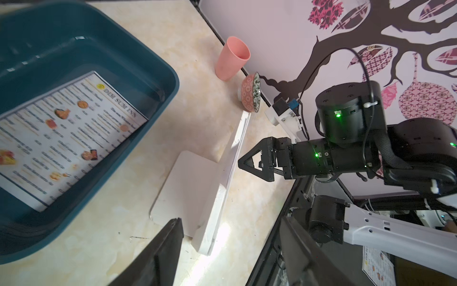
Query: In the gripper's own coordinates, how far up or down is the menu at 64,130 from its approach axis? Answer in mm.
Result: down by 27mm
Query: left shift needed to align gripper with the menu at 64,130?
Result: yes
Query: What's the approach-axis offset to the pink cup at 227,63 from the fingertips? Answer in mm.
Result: approx. 439mm
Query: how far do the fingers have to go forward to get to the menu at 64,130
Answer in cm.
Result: approx. 18.8cm
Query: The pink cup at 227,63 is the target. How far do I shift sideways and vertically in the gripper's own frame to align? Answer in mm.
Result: left by 7mm and up by 56mm
